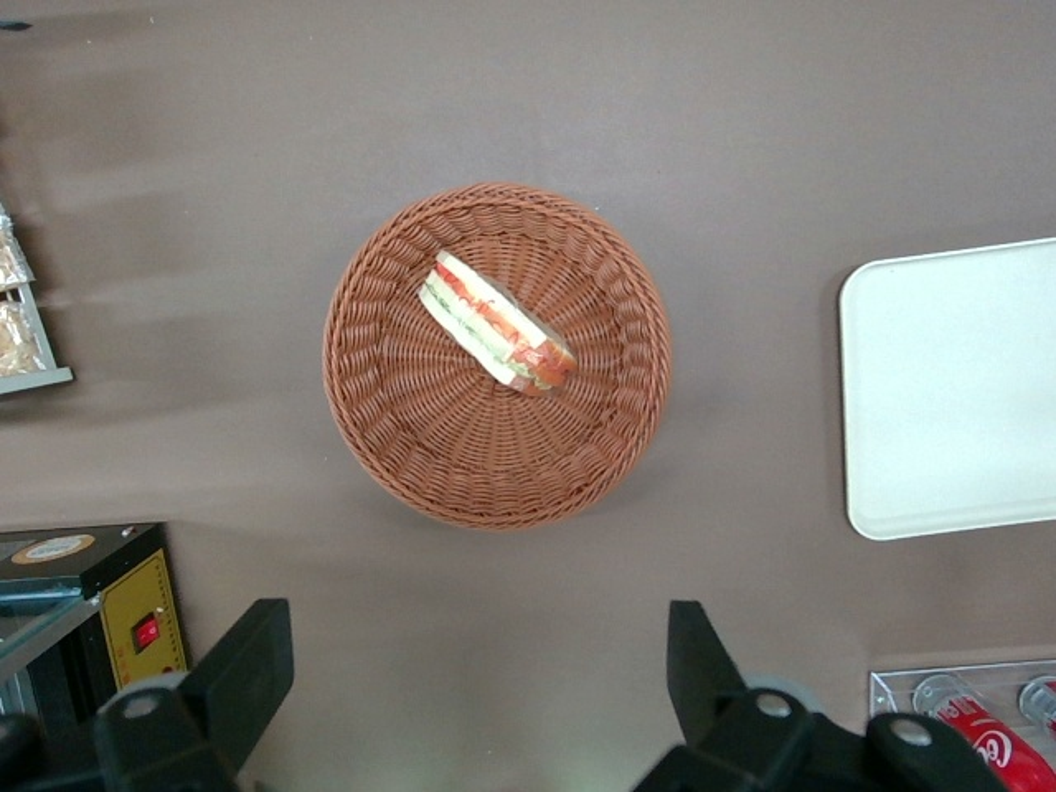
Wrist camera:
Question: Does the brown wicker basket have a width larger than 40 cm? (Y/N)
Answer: N.

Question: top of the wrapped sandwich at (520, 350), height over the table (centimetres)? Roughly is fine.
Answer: 13

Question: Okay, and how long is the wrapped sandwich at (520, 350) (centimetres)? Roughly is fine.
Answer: 15

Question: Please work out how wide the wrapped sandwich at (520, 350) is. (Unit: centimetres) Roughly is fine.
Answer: 5

